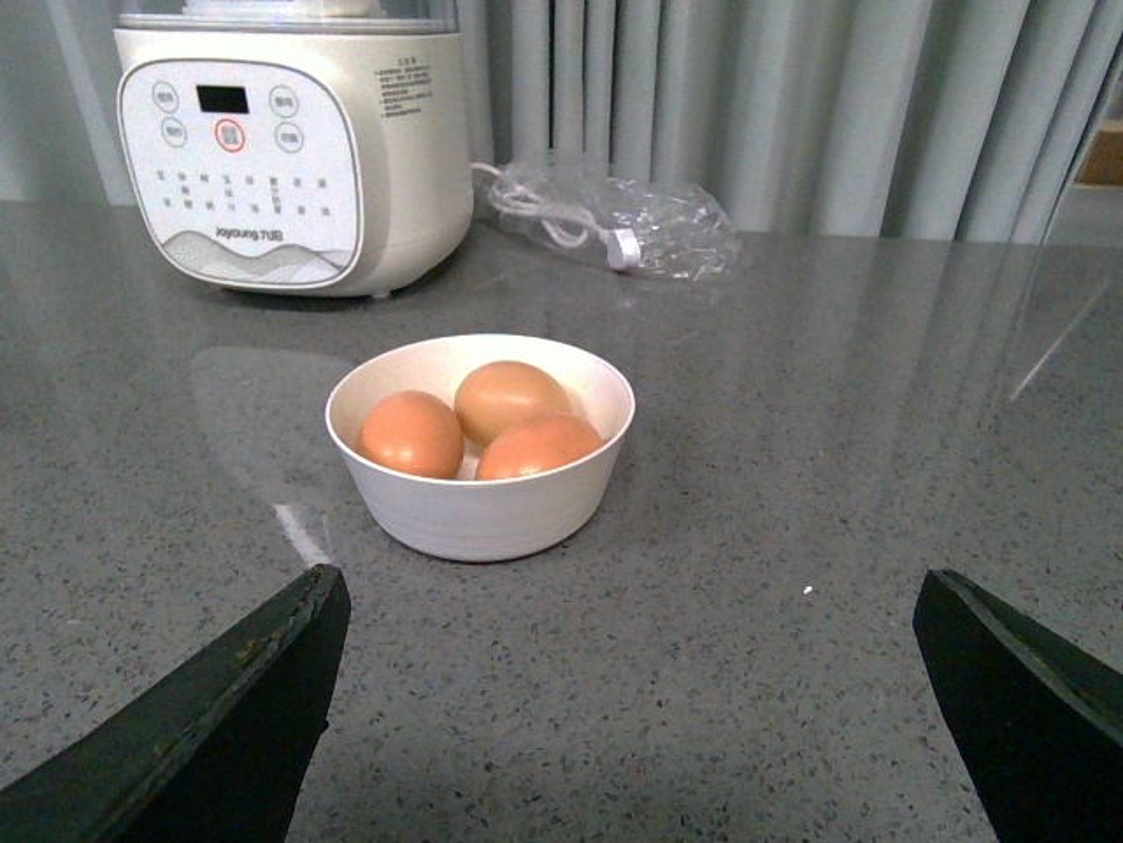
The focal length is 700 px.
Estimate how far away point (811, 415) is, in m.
0.363
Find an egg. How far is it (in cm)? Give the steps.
Pixel: (411, 434)
Edge pixels: (364, 420), (464, 445)
Span in pixels = sqrt((464 - 364)^2 + (445 - 420)^2) = 103 px
Actual span: about 4.0 cm
Depth = focal length * actual span / span in pixels = 700 * 4.0 / 103 = 27.2 cm
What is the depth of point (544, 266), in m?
0.560
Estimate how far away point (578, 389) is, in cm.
30.9
